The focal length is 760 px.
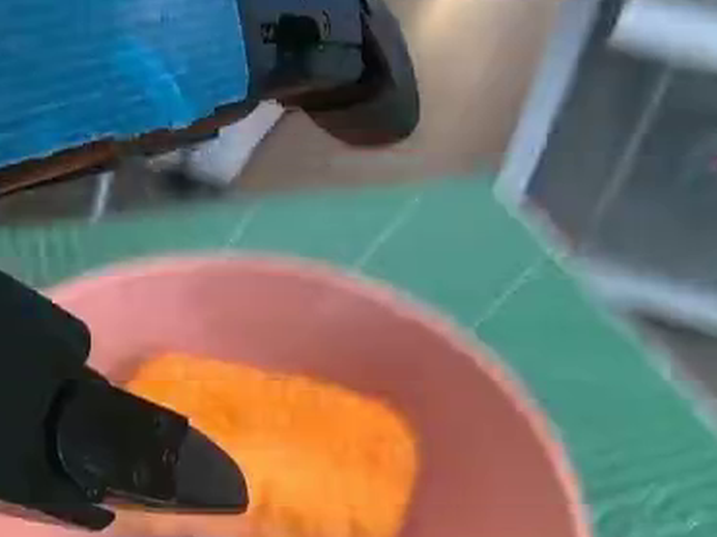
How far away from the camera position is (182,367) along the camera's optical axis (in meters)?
0.275

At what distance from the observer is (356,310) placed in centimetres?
30.0

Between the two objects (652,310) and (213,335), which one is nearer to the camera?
(213,335)

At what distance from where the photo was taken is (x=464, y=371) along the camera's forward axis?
0.926 ft

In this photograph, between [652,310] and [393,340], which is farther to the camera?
[652,310]

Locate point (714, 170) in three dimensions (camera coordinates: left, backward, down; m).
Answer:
(-0.517, -1.189, -0.140)

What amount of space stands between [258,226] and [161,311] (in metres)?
0.183

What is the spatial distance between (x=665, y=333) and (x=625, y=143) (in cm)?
38.3

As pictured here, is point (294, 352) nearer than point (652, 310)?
Yes

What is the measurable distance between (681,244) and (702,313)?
0.454 ft

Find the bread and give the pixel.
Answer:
(298, 454)

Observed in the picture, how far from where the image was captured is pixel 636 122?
117.2 centimetres

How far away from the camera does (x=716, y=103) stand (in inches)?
44.14

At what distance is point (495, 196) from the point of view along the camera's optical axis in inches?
21.24

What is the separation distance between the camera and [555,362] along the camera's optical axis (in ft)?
1.375

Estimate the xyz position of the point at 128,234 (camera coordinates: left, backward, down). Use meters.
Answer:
(0.136, -0.438, -0.020)

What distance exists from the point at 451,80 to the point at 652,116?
0.895m

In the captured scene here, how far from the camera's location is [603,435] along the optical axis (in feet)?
1.260
